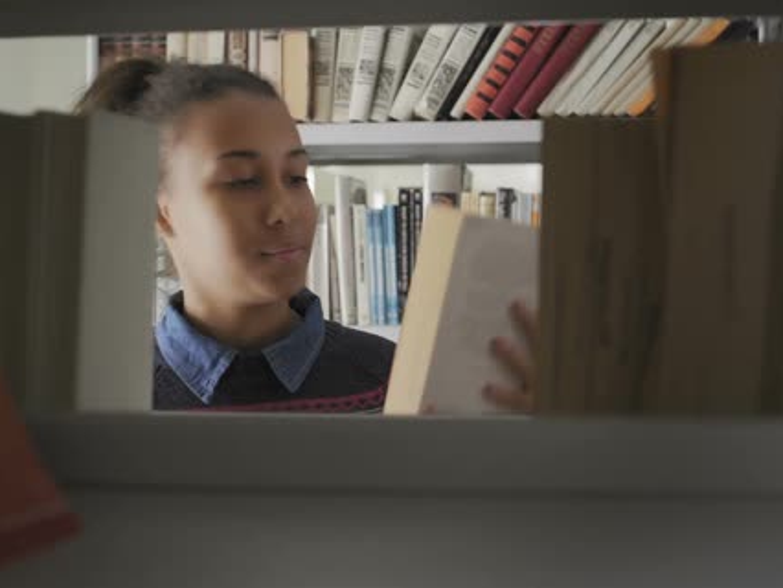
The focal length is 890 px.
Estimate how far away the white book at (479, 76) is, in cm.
186.3
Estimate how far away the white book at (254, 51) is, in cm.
205.1
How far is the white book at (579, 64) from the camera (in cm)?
182.3
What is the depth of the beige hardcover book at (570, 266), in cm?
58.1
